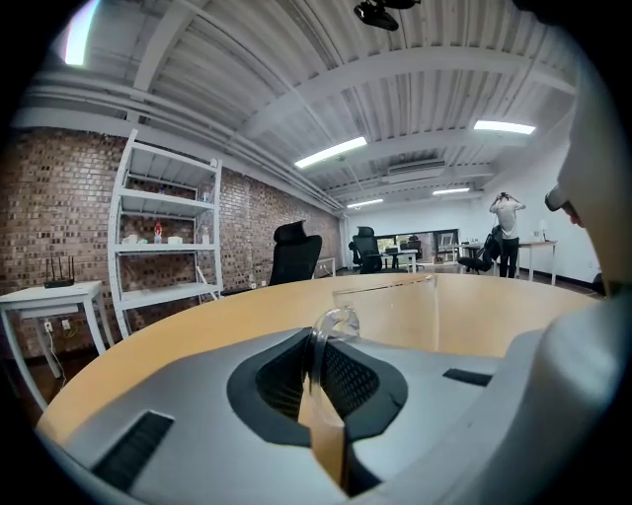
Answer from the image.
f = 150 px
need distance point <299, 179> to point <311, 126>
Give it in m. Digits only. -> 1.23
If you measured from the camera, would point <261, 134> or point <270, 213> be closer? -> point <261, 134>
What distance is point <390, 123> from the camera at? Give it in m. Digits only. -> 1.86
Tell me the depth offset from point <311, 126> to point <299, 179>. Give it in m. Digits only. -> 1.12
Seen from the camera, which is farther off, point <310, 172> or point <397, 192>? -> point <397, 192>
